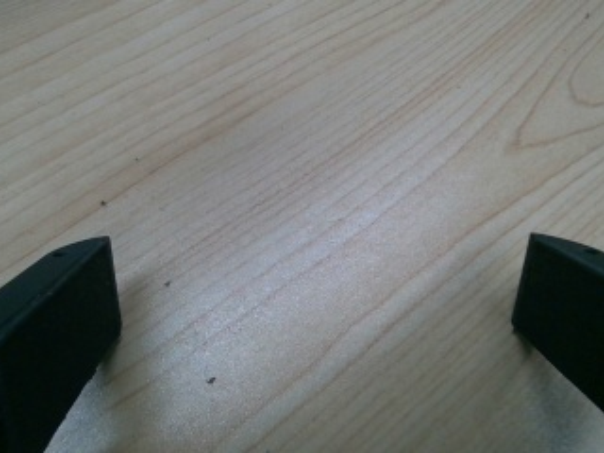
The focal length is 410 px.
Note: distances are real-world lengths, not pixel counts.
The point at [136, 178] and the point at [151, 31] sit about 0.058 m from each other.
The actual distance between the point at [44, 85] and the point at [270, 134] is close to 0.071 m.
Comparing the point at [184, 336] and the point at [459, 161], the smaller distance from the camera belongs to the point at [184, 336].
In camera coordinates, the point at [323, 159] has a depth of 0.114 m.
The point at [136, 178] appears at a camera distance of 0.107 m.
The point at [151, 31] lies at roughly 0.132 m from the camera.
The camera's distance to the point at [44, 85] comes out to 0.118 m.
